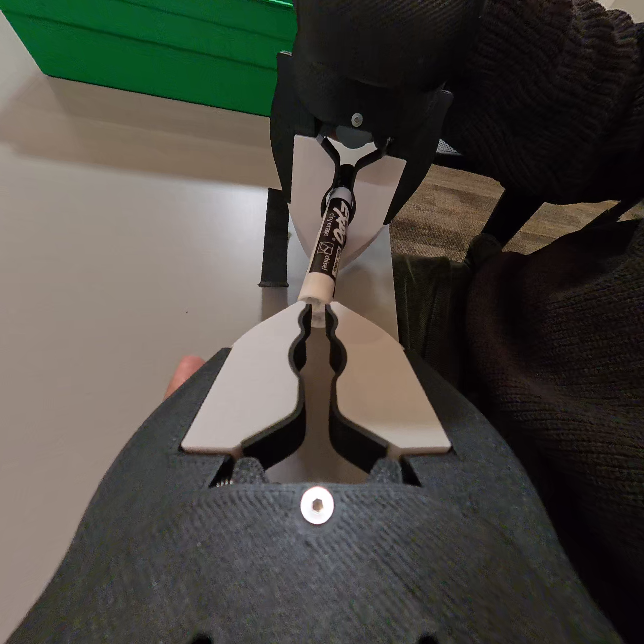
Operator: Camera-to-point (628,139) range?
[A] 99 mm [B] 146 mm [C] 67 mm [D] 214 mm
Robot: [D]
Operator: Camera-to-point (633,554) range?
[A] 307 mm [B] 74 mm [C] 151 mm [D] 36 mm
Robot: [C]
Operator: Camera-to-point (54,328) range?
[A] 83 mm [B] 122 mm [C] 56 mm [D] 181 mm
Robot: [D]
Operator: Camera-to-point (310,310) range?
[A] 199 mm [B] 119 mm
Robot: [B]
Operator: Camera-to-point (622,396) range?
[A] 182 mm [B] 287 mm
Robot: [A]
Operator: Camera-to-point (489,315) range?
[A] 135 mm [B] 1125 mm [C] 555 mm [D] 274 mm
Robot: [D]
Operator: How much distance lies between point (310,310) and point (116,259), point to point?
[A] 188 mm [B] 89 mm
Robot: [A]
